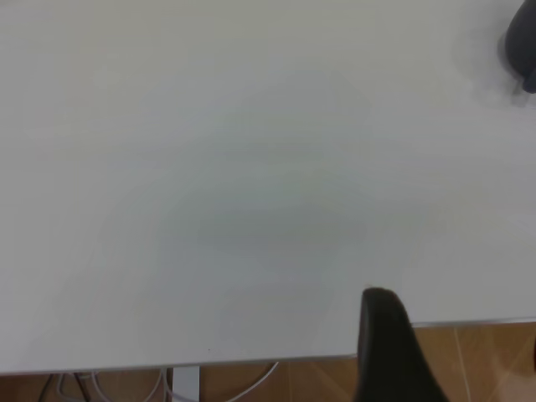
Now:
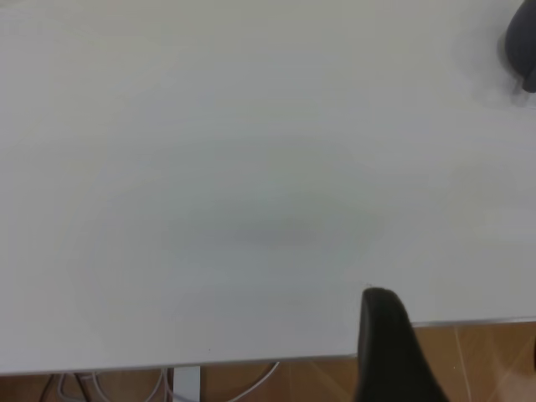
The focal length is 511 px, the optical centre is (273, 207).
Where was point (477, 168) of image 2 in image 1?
[478, 169]
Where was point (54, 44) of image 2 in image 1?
[54, 44]
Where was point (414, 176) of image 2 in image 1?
[415, 176]
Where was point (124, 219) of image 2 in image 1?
[124, 218]
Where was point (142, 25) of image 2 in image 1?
[143, 25]
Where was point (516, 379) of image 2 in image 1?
[515, 380]
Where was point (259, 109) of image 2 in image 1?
[259, 109]
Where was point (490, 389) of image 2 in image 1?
[489, 390]
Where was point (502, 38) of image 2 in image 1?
[503, 38]
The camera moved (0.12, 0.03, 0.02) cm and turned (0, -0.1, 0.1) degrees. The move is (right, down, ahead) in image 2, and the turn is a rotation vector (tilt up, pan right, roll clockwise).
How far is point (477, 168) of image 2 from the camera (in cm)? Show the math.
In image 1: (478, 169)
Lens distortion: small
Corrected for the turn = (478, 169) rotated by (0, 0.1, -0.1) degrees = (479, 169)
Shift in x = 479 - 477 = 2 px, too small to triangulate
Depth ~ 52.4 cm
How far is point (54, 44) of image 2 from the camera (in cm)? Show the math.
In image 1: (54, 44)
Lens distortion: small
Corrected for the turn = (54, 44) rotated by (0, 0.1, -0.1) degrees = (55, 45)
Shift in x = 55 - 54 = 1 px, too small to triangulate
Depth ~ 59.8 cm
